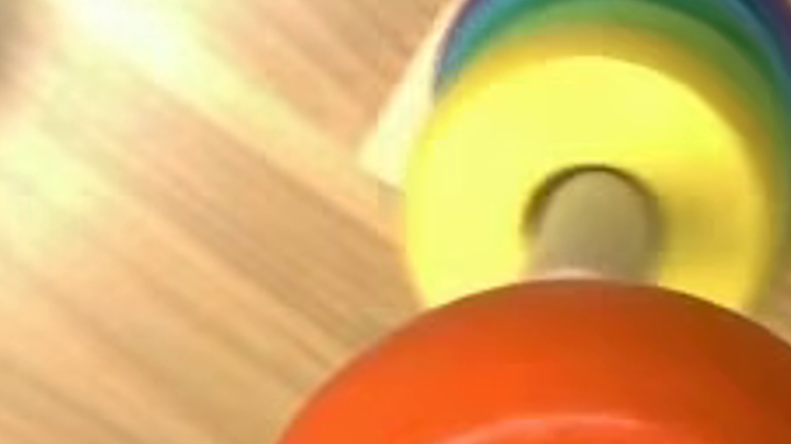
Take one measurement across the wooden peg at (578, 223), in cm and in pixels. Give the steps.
Physical size ≈ 1.6 cm
Opposite edges: (530, 222), (663, 227)
Size in pixels = √((663 - 530)² + (227 - 222)²) = 133 px
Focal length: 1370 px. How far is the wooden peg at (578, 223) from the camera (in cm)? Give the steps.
Distance = focal length × physical size / size in pixels = 1370 × 1.6 / 133 = 16.5 cm
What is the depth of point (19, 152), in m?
0.313
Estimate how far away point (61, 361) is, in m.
0.321
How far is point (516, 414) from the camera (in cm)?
8.0
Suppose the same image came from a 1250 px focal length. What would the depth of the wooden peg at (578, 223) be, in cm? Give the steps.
Distance = focal length × physical size / size in pixels = 1250 × 1.6 / 133 = 15.0 cm
